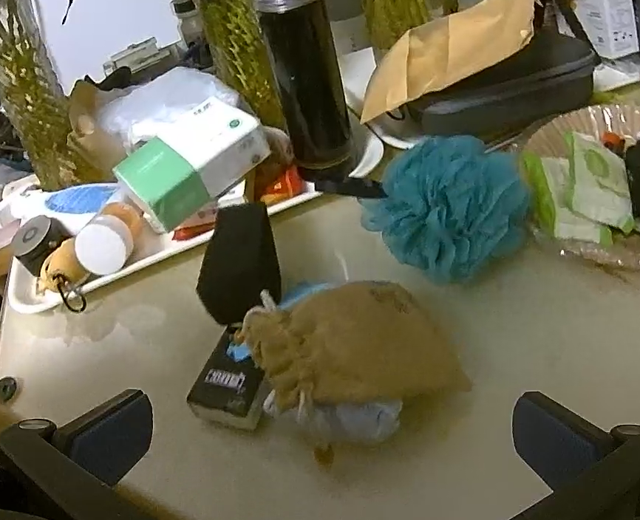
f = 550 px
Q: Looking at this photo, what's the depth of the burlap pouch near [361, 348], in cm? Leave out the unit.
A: 32.7
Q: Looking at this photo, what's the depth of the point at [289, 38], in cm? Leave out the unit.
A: 47.5
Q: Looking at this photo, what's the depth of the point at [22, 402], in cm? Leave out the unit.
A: 43.9
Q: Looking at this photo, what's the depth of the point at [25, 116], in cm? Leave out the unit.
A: 57.6
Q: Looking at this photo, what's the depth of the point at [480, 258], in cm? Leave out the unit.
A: 39.0
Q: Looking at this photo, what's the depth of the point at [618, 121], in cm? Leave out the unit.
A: 50.8
